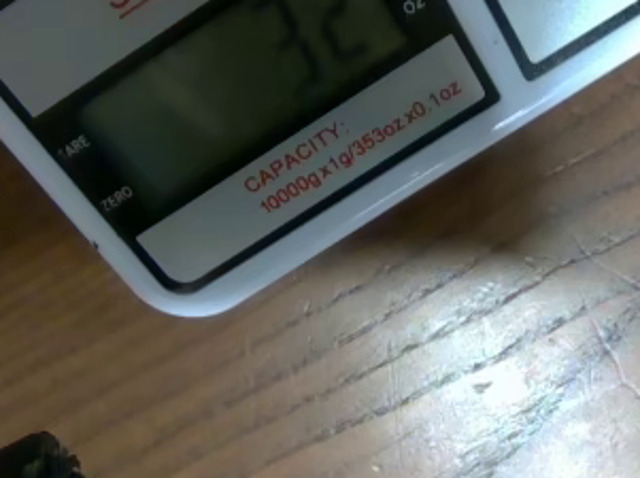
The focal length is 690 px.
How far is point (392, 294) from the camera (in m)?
0.144
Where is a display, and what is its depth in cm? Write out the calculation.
Position in the image: (251, 73)
Edge pixels: (206, 21), (281, 134)
Size in pixels = sqrt((281 - 206)^2 + (134 - 21)^2) = 136 px
Real size: about 2.1 cm
Depth = focal length * real size / size in pixels = 690 * 2.1 / 136 = 10.7 cm
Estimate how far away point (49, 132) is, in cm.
11.2
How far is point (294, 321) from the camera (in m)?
0.144
